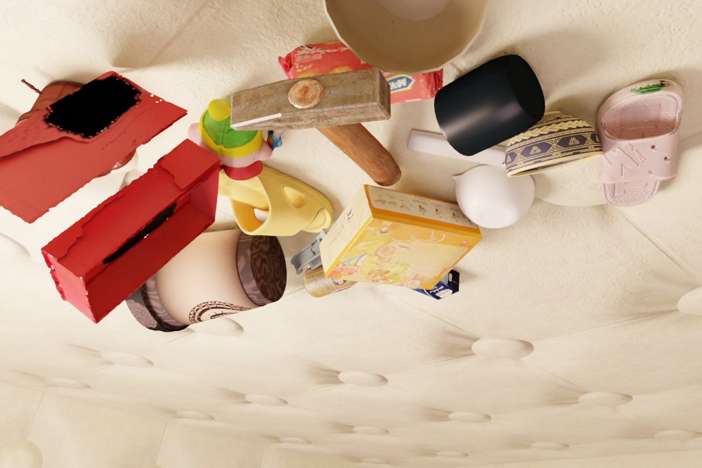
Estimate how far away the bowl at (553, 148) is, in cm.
70.9
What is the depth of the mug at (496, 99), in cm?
66.9
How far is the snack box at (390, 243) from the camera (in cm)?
88.9
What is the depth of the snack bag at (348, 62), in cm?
63.9
